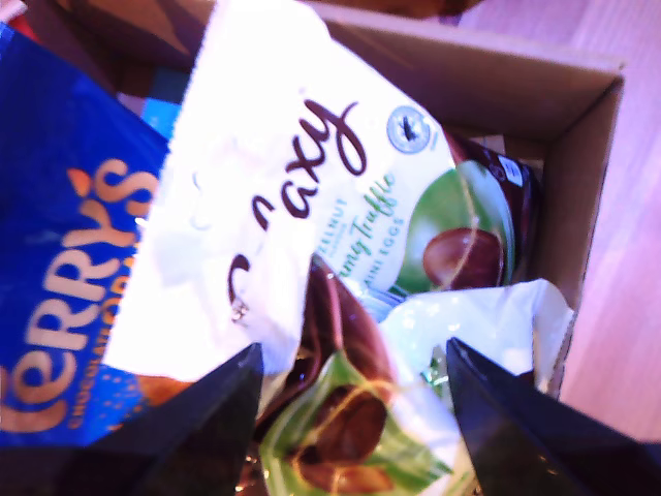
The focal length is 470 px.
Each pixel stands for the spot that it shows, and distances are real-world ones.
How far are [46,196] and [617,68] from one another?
0.510 feet

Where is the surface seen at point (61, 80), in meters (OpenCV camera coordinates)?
(-0.069, -0.043, 0.117)

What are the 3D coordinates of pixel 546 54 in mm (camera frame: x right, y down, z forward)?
(59, -56, 132)

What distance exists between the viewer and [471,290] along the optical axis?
0.465 ft

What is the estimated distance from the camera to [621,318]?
0.601ft

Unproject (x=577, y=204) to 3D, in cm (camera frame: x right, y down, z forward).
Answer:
(7.4, -1.5, 14.5)

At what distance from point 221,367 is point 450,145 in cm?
9.3

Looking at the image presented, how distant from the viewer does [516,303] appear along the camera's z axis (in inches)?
5.47

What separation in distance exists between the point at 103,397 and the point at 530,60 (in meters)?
0.160

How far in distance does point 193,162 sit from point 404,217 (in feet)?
0.211

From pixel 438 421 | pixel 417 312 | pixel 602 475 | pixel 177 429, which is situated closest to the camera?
pixel 602 475

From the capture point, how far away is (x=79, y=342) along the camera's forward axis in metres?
0.134

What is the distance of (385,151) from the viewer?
13.9 centimetres

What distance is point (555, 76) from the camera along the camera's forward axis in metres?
0.138

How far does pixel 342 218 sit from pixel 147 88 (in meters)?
0.133

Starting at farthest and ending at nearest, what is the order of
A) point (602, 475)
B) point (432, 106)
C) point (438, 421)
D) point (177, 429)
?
point (432, 106) > point (438, 421) > point (177, 429) > point (602, 475)

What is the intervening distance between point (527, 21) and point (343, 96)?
0.374 feet

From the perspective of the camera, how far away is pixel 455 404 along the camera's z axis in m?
0.121

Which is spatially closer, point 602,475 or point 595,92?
point 602,475

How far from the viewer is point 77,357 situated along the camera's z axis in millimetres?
135

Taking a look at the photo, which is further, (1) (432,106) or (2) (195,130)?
(1) (432,106)

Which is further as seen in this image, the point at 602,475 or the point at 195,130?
the point at 195,130

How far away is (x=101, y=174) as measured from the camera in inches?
5.05
